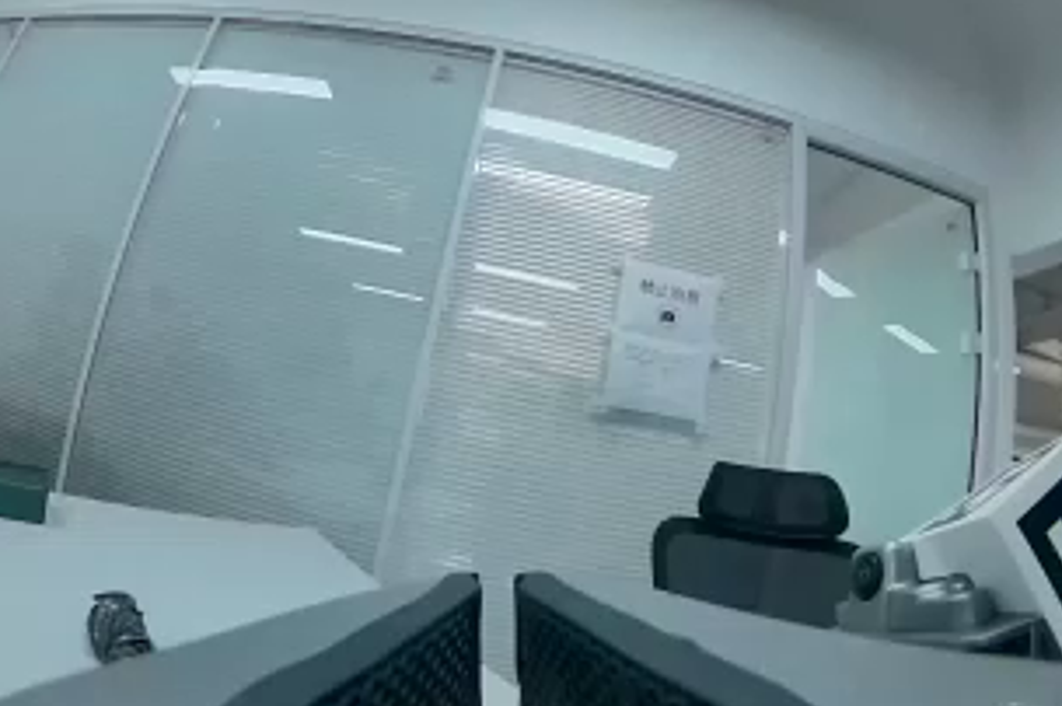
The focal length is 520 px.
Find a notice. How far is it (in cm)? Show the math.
Position in the image: (668, 358)
Endpoints: (649, 412), (676, 271)
Size in pixels = √((676 - 649)² + (412 - 271)²) = 144 px
Actual size ≈ 43.8 cm
Distance from the camera = focal length × actual size / size in pixels = 520 × 43.8 / 144 = 158.2 cm
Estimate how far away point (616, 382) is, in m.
1.503
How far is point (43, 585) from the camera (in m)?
0.579
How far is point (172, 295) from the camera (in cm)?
150.9
